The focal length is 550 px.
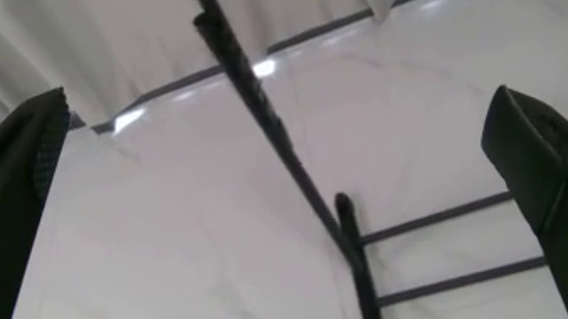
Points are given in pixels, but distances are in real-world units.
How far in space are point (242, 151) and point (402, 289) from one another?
1.865 ft

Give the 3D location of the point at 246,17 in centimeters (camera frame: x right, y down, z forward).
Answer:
(-11.1, -40.9, 155.1)

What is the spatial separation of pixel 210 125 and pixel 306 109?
0.288m

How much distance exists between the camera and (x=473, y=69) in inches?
54.88

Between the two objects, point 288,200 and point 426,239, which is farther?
point 288,200

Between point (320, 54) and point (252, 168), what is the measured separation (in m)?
0.412

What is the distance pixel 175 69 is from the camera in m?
1.662

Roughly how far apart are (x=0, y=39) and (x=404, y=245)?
47.05 inches

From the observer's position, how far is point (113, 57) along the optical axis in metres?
1.597

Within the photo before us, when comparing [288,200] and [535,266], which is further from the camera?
[288,200]

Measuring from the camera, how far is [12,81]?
159.0 cm

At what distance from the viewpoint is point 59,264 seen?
146.0 centimetres

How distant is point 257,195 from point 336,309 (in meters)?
0.366

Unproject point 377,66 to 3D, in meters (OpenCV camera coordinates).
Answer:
(0.250, -0.254, 1.503)

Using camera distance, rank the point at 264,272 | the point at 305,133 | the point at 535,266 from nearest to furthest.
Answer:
the point at 535,266
the point at 264,272
the point at 305,133

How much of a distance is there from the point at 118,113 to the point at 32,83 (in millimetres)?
274

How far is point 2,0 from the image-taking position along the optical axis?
1.313 meters

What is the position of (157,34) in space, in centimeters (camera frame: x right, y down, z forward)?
(-37.2, -36.5, 155.3)

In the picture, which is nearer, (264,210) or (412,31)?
(264,210)

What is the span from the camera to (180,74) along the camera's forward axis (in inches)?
65.91

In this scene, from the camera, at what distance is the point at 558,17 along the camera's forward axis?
1404 millimetres

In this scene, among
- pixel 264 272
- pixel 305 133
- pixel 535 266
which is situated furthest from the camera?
pixel 305 133

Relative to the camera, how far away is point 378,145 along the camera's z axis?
135.2cm
